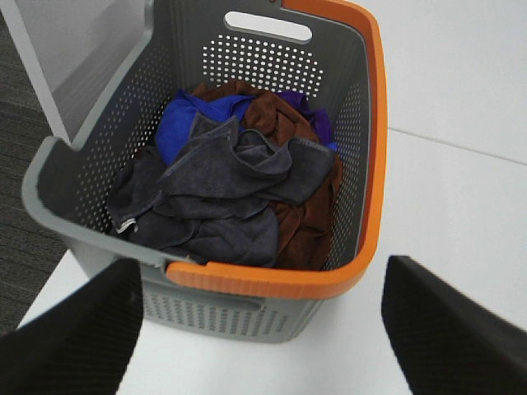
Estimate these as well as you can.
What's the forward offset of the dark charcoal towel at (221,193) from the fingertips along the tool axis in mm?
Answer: Approximately 289 mm.
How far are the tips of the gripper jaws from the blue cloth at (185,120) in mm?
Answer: Approximately 411 mm.
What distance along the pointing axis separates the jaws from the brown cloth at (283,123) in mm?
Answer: Approximately 422 mm.
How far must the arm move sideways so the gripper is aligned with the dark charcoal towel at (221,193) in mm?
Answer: 38 mm to the left.
